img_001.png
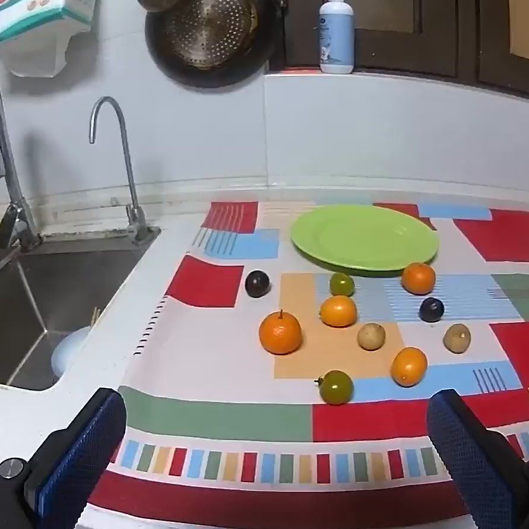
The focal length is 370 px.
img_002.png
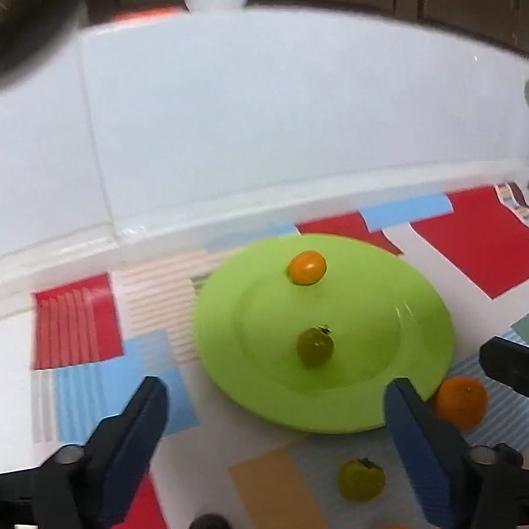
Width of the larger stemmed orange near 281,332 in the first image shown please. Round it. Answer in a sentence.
My estimate is 4 cm.
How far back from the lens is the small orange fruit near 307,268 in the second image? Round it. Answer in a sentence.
Its depth is about 33 cm.
